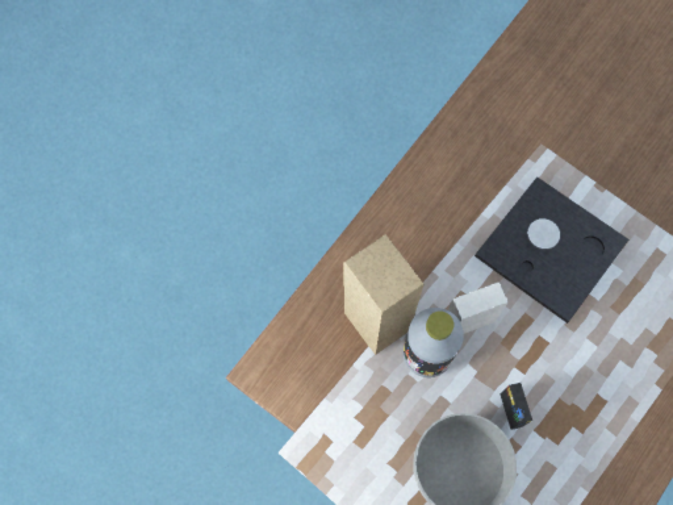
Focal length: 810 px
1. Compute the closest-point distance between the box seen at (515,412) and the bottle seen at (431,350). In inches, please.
About 2.7 inches
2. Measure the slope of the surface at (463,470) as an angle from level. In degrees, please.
About 0 deg
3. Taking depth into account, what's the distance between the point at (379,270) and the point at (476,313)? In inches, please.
About 6.3 inches
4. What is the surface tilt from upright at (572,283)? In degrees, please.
About 90 deg
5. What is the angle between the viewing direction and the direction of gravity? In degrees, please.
About 20 deg
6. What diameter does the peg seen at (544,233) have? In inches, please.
About 1.6 inches
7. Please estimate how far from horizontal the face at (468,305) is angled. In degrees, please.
About 0 deg
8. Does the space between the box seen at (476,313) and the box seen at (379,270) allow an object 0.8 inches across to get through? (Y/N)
Y
